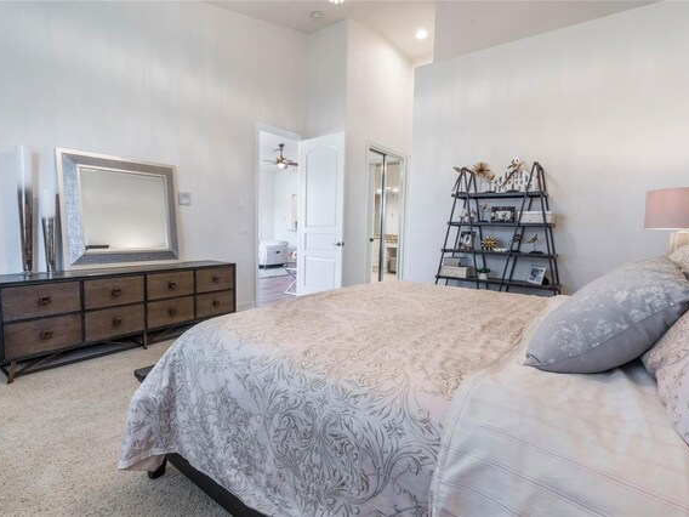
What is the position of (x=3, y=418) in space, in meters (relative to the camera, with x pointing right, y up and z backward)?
(-1.82, -0.85, -1.91)

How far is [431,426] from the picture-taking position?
0.79 meters

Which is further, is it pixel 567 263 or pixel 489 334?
pixel 567 263

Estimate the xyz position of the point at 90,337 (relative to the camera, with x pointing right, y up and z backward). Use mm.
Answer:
(-1875, -586, -2661)

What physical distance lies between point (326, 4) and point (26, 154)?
3.25 meters

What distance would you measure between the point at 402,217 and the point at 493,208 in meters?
2.28

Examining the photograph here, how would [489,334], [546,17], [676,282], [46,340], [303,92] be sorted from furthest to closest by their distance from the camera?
1. [303,92]
2. [546,17]
3. [46,340]
4. [489,334]
5. [676,282]

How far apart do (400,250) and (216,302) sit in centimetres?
332

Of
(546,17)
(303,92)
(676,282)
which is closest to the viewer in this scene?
(676,282)

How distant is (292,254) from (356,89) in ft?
19.1

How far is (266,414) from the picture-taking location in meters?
1.04

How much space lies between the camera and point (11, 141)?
2631 millimetres

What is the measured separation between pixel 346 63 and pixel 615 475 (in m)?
4.76

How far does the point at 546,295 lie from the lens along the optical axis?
345cm

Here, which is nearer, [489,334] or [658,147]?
[489,334]

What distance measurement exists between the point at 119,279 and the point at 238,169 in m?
1.88

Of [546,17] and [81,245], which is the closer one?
[81,245]

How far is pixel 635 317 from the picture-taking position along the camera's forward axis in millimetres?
890

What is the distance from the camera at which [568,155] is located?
3.28 metres

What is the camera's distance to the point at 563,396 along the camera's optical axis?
0.81 m

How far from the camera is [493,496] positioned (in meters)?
0.69

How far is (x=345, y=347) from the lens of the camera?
1137 millimetres

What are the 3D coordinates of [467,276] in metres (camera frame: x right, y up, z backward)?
(1.21, -0.17, -3.67)
